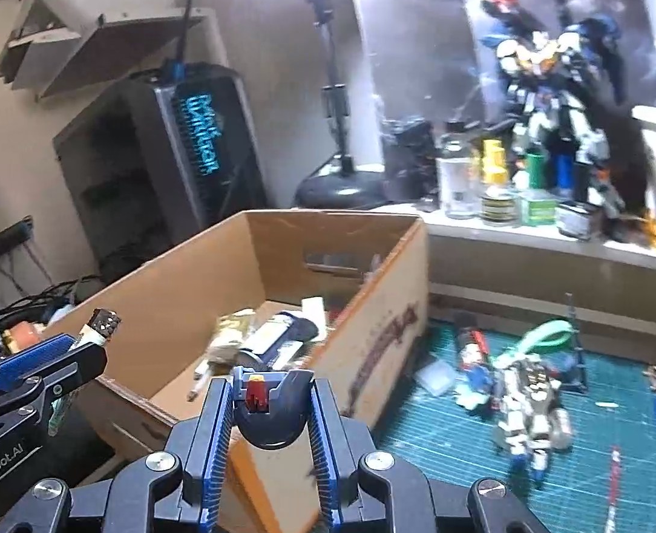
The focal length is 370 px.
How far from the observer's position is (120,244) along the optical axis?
719 mm

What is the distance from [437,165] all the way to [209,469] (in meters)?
0.434

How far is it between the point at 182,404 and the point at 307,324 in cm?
17.8

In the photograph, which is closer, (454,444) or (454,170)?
(454,444)

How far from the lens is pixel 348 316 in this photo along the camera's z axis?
0.248 metres

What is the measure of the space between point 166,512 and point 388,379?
0.310 m

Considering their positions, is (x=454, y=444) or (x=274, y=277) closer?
(x=454, y=444)

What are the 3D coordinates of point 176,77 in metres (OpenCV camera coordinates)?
(-0.219, -0.298, 0.488)

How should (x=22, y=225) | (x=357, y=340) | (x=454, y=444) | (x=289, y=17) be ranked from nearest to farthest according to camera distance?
(x=357, y=340), (x=454, y=444), (x=289, y=17), (x=22, y=225)

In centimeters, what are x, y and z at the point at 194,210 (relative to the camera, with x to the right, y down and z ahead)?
(-19.6, -8.6, 52.8)

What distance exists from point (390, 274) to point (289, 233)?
0.232 metres

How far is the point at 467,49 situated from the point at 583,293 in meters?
0.358

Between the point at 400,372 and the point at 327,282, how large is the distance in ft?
0.600

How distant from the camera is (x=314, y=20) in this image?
1.795 feet

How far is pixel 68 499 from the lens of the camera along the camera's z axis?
0.053 metres

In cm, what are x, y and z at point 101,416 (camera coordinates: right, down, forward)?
(-19.4, 13.0, 26.3)

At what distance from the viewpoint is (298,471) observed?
213mm

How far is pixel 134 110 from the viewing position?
48.0cm

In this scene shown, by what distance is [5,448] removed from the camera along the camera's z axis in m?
0.082

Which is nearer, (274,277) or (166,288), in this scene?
(166,288)

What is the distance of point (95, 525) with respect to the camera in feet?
0.172

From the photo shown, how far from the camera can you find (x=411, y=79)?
1.448ft

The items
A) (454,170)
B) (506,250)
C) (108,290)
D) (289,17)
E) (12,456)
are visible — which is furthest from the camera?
(289,17)
